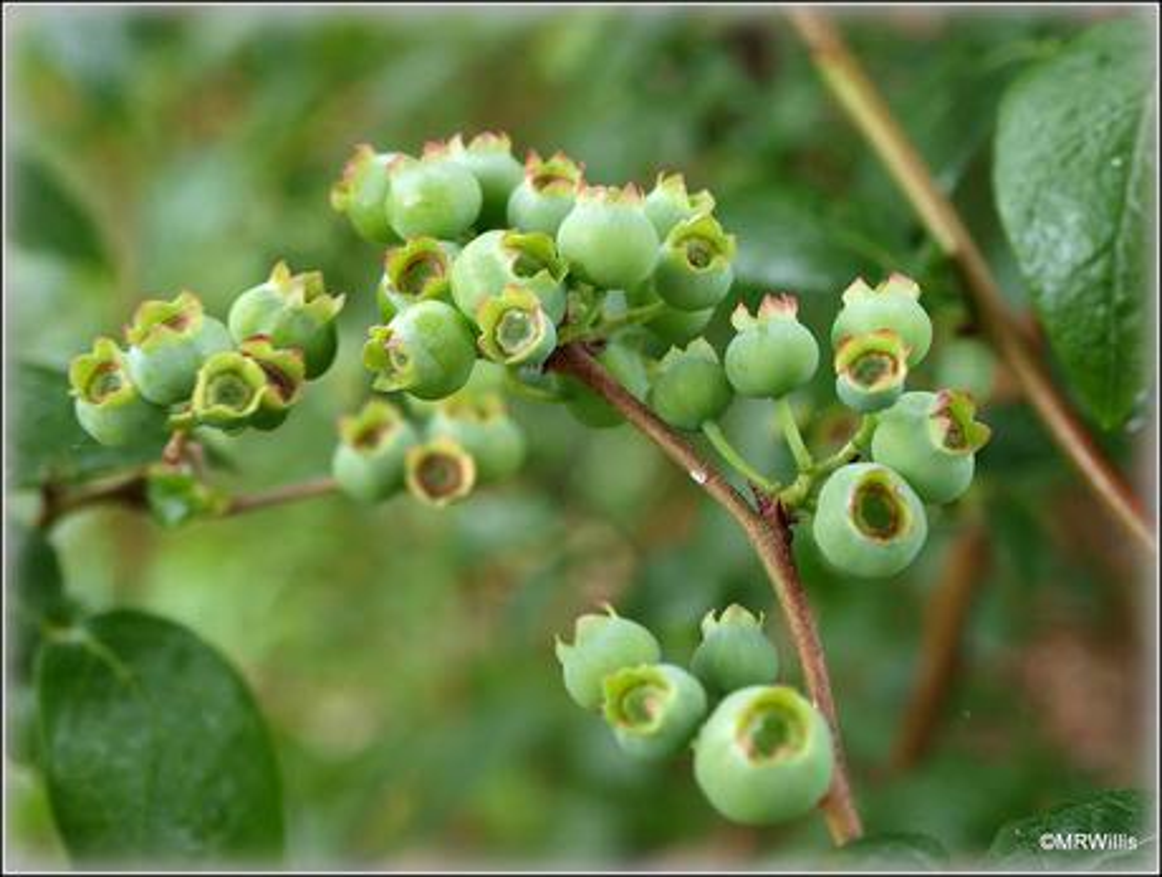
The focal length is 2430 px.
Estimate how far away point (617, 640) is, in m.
0.156
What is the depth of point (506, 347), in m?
0.161
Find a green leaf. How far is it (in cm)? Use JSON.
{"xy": [155, 746], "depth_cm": 21.0}
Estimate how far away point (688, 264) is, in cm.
16.6
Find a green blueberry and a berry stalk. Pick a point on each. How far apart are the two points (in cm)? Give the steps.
Green blueberry: pixel (764, 756), depth: about 14.7 cm
Berry stalk: pixel (769, 552), depth: about 15.8 cm
Difference in the image plane: about 1.2 cm
Depth difference = 15.8 - 14.7 = 1.1 cm
Distance = sqrt(difference in the image plane^2 + depth difference^2) = sqrt(1.2^2 + 1.1^2) = 1.6 cm
